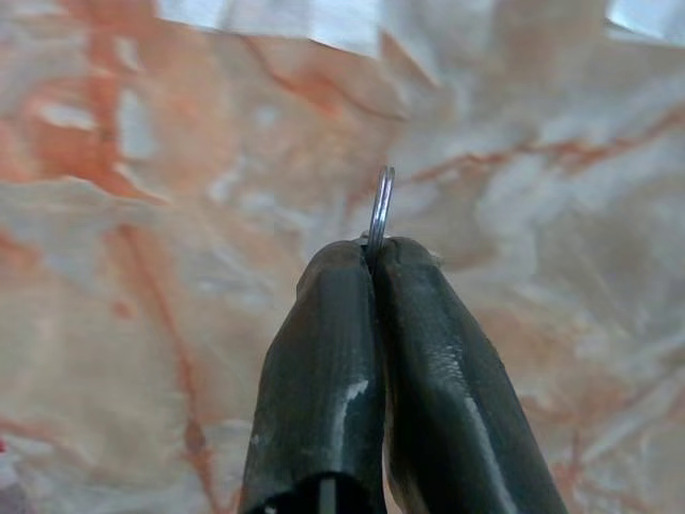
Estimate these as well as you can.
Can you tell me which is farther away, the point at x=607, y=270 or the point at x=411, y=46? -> the point at x=607, y=270
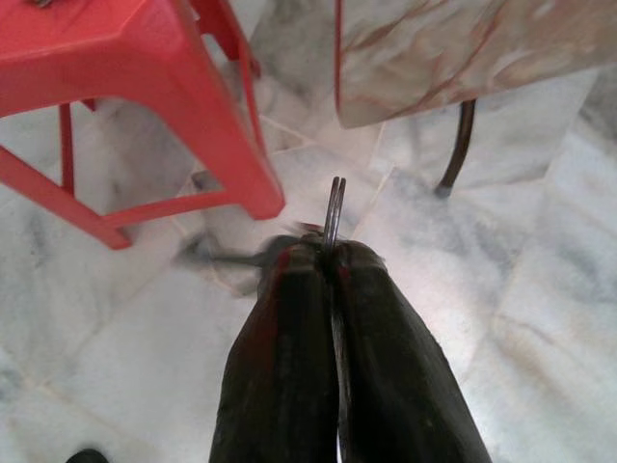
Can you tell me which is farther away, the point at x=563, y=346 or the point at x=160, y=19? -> the point at x=563, y=346
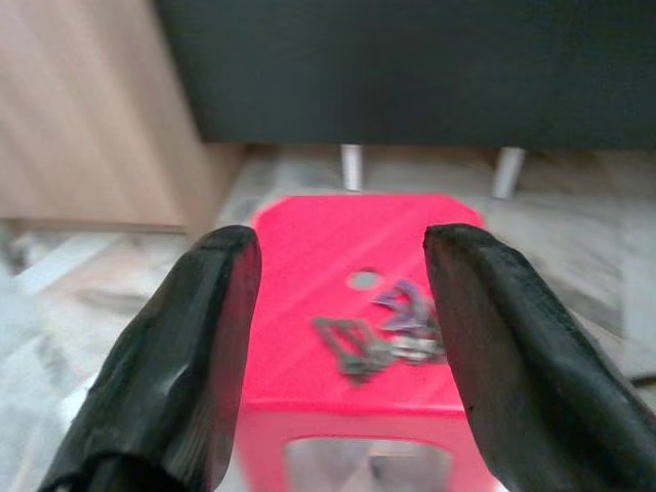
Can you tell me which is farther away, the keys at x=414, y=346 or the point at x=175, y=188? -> the point at x=175, y=188
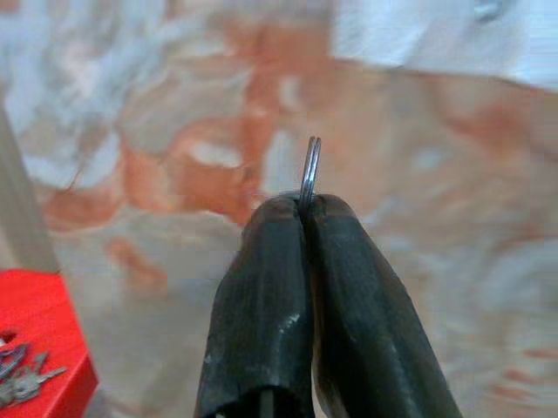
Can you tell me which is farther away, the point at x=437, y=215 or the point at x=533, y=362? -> the point at x=533, y=362
